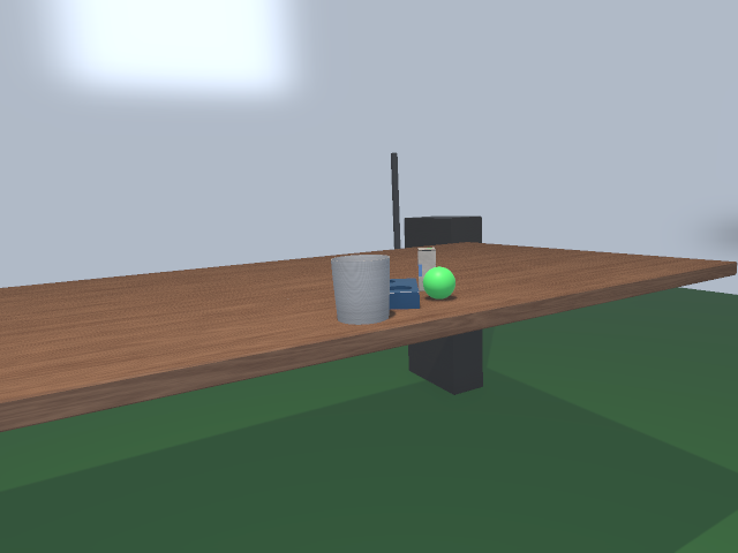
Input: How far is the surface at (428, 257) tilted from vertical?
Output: around 0 deg
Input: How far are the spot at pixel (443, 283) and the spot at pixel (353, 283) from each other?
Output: around 19 centimetres
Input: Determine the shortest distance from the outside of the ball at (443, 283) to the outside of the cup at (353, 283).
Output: around 10 centimetres
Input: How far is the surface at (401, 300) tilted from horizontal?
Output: around 90 deg
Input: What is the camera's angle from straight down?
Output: around 81 deg
